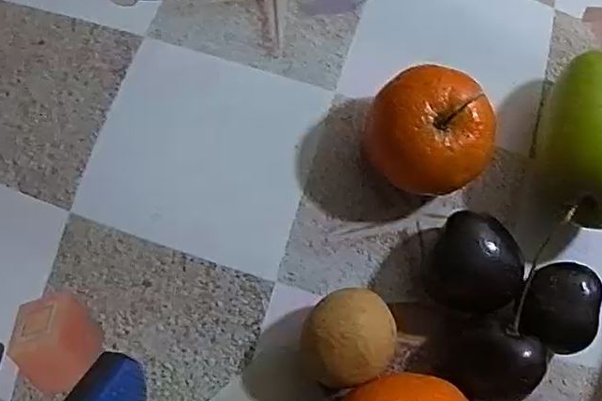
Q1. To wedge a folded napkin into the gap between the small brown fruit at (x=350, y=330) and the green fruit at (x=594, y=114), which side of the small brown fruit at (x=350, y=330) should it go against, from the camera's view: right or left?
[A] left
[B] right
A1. B

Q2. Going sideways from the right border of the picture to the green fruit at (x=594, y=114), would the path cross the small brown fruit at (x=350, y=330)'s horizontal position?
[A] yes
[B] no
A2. B

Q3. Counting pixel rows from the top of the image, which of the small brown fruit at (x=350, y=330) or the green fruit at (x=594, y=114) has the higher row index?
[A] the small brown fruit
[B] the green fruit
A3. A

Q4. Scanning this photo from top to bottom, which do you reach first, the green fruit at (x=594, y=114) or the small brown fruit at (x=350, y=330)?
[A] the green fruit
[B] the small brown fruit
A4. A

